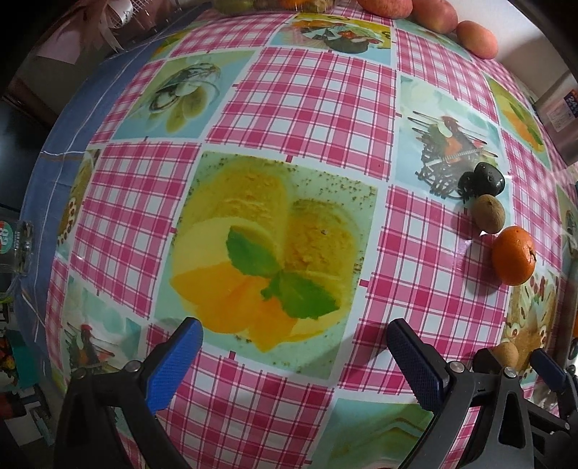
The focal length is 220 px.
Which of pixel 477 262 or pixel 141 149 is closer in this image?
pixel 477 262

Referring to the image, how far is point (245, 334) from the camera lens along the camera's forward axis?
0.115 metres

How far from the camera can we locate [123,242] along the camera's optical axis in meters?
0.127

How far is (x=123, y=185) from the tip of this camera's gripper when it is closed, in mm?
161

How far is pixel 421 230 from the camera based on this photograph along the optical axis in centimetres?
11.7

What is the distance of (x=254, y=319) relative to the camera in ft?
0.381

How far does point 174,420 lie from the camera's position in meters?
0.107

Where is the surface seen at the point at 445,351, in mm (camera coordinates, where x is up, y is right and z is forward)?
(-63, 97, 107)

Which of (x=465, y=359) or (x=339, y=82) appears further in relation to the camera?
(x=339, y=82)

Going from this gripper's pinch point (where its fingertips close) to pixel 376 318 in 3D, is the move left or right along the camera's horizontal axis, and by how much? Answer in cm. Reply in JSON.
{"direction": "right", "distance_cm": 4.6}

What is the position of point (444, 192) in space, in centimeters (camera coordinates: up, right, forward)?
(4.1, 10.1, 11.8)

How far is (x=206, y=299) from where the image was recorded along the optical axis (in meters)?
0.119

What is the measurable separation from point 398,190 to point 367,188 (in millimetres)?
20

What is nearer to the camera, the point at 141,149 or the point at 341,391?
the point at 341,391

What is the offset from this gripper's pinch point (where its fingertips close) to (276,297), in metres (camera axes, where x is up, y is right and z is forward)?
(0.011, -0.008, -0.013)

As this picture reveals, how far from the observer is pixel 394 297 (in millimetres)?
114

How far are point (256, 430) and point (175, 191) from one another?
163 millimetres

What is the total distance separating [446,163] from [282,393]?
0.185 metres

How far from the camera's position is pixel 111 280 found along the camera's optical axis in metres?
0.124

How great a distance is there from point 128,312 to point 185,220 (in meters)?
0.079

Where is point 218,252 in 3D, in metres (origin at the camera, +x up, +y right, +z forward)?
(0.001, -0.042, 0.122)

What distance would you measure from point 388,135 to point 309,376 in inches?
6.24

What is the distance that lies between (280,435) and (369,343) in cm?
8.1

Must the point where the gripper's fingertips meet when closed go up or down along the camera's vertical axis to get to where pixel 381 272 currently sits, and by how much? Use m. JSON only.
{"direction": "up", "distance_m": 0.024}

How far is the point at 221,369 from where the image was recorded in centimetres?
11.3
